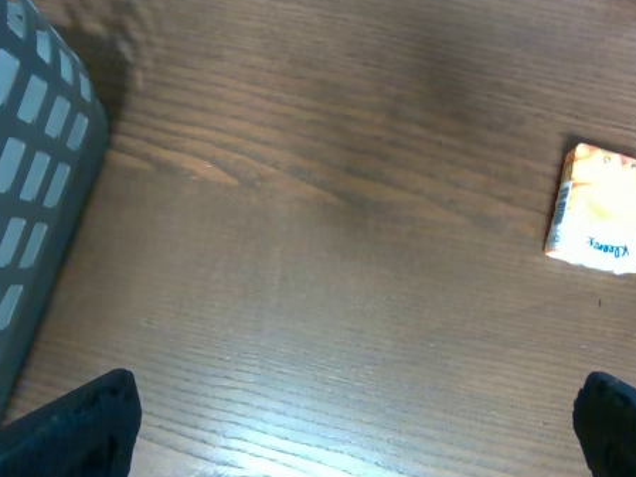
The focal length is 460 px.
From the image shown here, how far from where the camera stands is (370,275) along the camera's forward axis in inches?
12.33

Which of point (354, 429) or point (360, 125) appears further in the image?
point (360, 125)

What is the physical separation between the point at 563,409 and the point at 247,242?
0.785 ft

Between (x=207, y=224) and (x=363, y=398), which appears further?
(x=207, y=224)

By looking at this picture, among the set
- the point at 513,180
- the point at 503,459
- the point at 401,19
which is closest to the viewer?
the point at 503,459

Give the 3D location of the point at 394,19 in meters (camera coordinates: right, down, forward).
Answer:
(0.058, -0.164, 0.338)

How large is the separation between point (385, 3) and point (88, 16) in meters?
0.225

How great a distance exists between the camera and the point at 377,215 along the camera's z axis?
318mm

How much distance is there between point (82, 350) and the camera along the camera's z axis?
32.3cm

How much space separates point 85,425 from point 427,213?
0.865ft

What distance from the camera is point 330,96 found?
13.13 inches

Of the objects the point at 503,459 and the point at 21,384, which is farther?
the point at 21,384

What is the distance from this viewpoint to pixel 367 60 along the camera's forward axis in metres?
0.335

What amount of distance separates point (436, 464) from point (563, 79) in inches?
11.17

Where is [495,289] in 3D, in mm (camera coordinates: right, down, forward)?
(121, 35, 304)

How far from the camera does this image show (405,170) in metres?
0.321

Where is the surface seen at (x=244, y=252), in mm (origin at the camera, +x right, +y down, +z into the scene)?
(-50, 10, 323)

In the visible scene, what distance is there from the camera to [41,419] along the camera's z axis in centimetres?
7.7

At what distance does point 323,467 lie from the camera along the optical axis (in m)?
0.299

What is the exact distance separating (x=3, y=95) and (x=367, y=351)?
242 millimetres

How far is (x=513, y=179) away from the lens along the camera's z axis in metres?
0.313

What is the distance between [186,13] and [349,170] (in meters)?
0.174

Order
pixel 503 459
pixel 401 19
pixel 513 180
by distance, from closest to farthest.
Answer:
pixel 503 459
pixel 513 180
pixel 401 19
